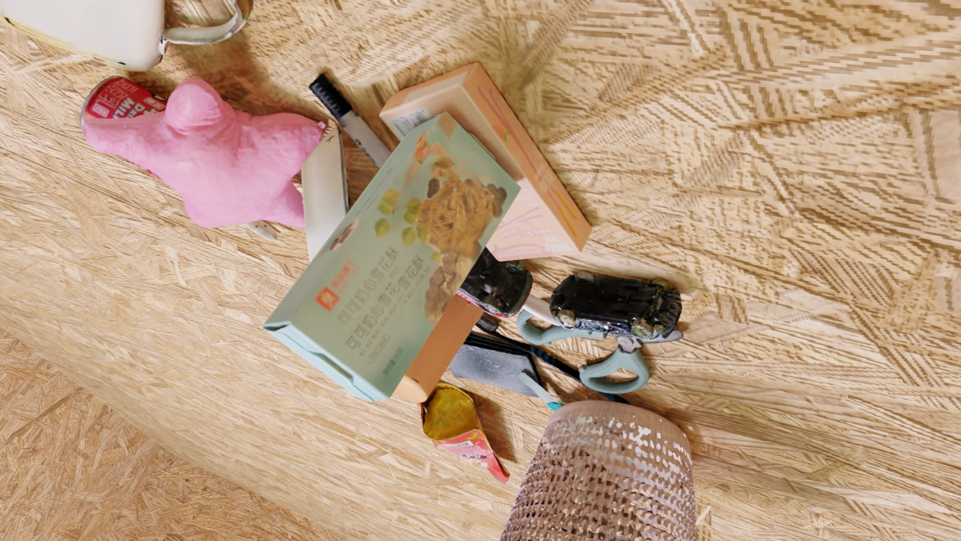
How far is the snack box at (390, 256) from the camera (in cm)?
42.9
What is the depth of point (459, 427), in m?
0.92
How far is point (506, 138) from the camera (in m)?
0.48
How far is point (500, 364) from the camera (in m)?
0.76
